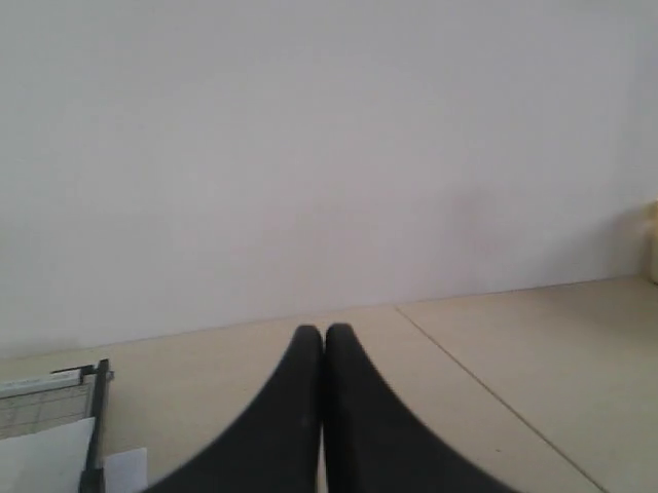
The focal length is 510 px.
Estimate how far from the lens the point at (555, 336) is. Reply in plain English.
Looking through the camera, the point at (555, 336) is about 68.7 centimeters away.
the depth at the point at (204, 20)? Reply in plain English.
The point at (204, 20) sits 59.2 centimeters from the camera.
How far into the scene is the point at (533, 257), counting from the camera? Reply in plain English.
The distance from the camera to the point at (533, 257) is 83.9 centimeters.
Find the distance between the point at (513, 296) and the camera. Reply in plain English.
Looking through the camera, the point at (513, 296) is about 81.4 centimeters away.
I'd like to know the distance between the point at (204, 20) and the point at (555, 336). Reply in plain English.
The 3D distance between the point at (204, 20) and the point at (555, 336) comes to 60.1 centimeters.
